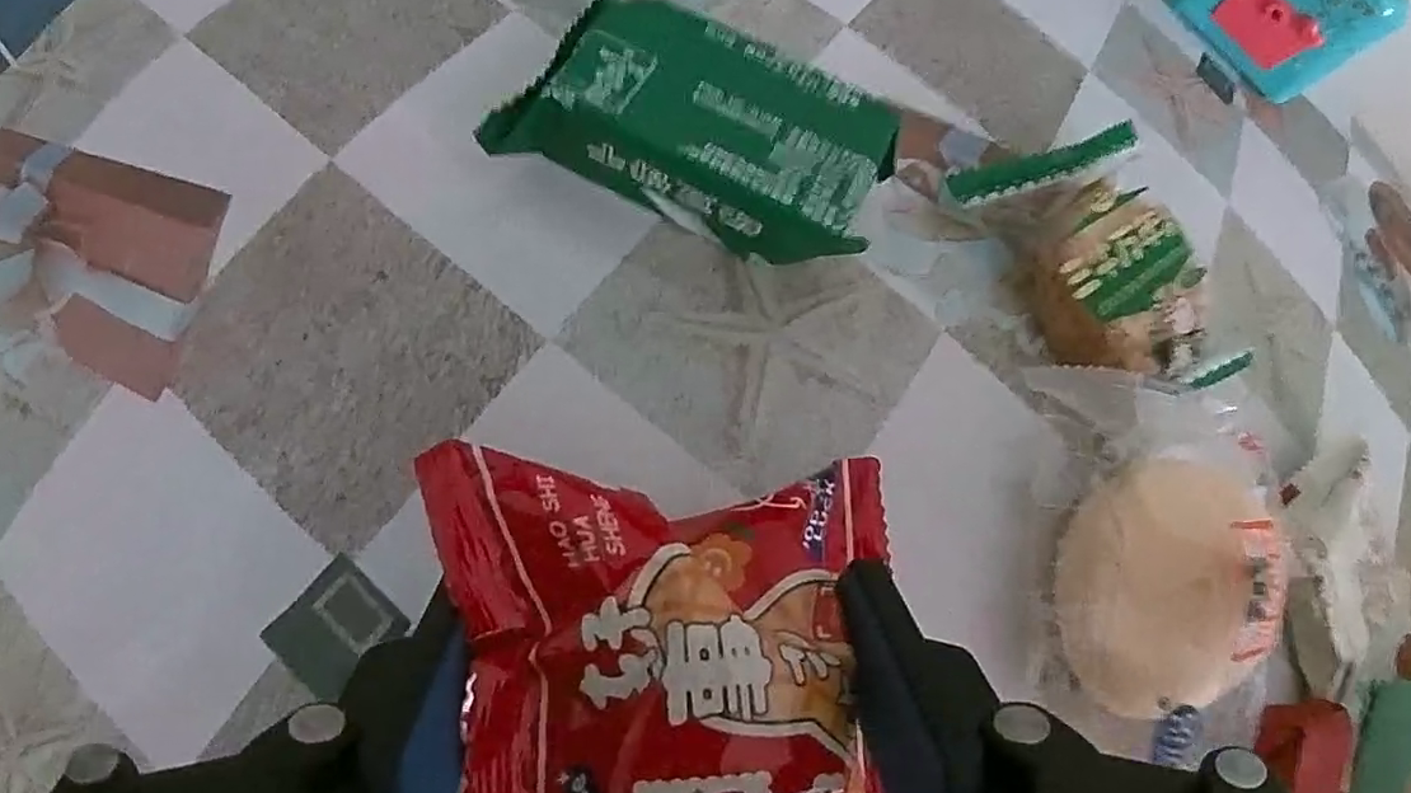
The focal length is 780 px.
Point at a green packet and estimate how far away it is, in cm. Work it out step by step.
Position in the image: (701, 113)
Endpoints: (548, 65), (868, 195)
Span in pixels = sqrt((868 - 548)^2 + (195 - 65)^2) = 345 px
Real span ≈ 7.0 cm
Depth = focal length * real span / span in pixels = 780 * 7.0 / 345 = 15.8 cm
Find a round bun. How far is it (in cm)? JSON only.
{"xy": [1158, 585], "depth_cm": 12.7}
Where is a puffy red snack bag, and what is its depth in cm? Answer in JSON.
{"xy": [664, 671], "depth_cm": 9.7}
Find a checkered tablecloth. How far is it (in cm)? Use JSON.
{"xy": [68, 544], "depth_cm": 12.8}
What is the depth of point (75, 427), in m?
0.135
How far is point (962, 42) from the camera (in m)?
0.208
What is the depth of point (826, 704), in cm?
9.5
